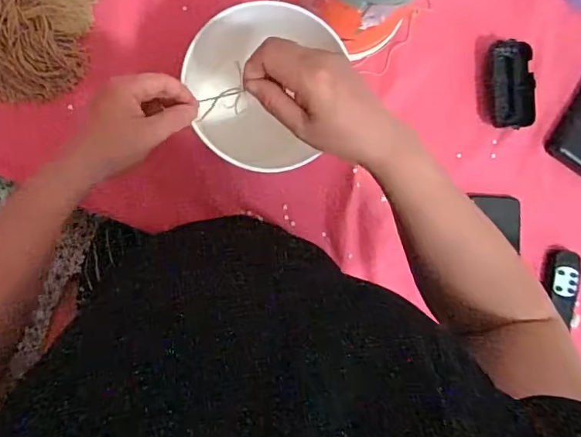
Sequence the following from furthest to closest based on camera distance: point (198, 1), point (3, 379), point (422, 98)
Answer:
1. point (422, 98)
2. point (198, 1)
3. point (3, 379)

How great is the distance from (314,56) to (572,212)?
1.583 ft

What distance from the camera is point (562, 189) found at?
644 mm

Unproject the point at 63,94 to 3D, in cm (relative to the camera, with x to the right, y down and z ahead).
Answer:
(-26.6, -14.4, 48.9)

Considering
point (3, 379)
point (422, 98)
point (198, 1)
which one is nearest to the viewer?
point (3, 379)

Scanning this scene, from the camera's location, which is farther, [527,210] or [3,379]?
[527,210]

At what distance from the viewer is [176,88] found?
375 mm

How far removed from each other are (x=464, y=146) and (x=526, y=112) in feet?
0.27

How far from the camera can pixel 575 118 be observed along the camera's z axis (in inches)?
24.74

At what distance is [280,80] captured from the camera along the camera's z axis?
0.33m

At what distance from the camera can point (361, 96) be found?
1.084ft

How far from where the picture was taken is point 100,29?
495 millimetres

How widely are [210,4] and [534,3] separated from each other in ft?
1.36

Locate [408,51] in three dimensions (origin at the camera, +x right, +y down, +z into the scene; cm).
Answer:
(14.6, -21.4, 58.1)

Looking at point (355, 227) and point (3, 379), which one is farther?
point (355, 227)

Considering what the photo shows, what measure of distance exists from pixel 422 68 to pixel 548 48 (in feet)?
0.57

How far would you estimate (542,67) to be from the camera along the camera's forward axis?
61.4 cm

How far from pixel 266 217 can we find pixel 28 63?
32.8 cm

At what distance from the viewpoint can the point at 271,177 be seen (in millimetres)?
562

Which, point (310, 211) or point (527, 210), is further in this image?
point (527, 210)

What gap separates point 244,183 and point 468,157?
289 mm

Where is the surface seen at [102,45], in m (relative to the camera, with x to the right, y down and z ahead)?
(-0.226, -0.207, 0.500)

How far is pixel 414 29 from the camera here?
580mm
